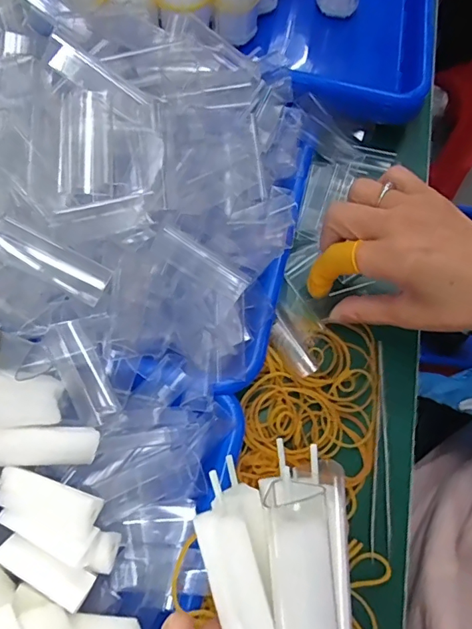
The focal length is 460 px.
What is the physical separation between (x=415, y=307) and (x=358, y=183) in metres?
0.09

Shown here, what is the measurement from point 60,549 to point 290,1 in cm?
49.0

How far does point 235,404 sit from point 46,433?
108 mm

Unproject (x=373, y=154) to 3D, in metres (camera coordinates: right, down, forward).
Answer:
(0.114, -0.133, 0.371)

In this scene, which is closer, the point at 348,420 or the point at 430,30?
the point at 348,420

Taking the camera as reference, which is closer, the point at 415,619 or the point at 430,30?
the point at 415,619

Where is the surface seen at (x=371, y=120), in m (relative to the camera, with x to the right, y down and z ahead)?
(0.114, -0.164, 0.378)

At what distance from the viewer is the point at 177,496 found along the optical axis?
0.26 m

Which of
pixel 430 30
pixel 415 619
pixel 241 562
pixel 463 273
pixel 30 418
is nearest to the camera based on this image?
pixel 241 562

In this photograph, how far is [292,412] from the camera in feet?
0.97

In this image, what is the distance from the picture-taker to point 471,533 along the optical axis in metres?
0.29

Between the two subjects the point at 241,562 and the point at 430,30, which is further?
the point at 430,30

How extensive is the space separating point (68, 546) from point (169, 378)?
0.10 metres

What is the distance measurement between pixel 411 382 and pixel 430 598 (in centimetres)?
13.4

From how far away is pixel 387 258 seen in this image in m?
0.26

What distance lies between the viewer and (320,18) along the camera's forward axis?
0.43 metres

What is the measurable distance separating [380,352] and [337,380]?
3.9 cm

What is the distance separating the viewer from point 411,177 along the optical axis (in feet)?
0.93

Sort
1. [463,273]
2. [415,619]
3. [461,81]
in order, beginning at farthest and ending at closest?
[461,81] → [415,619] → [463,273]

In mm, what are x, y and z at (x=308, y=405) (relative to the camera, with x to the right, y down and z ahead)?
(48, 60, 301)

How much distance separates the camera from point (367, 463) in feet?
0.95

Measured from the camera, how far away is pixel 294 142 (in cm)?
33.2

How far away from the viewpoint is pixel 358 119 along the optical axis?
381 mm
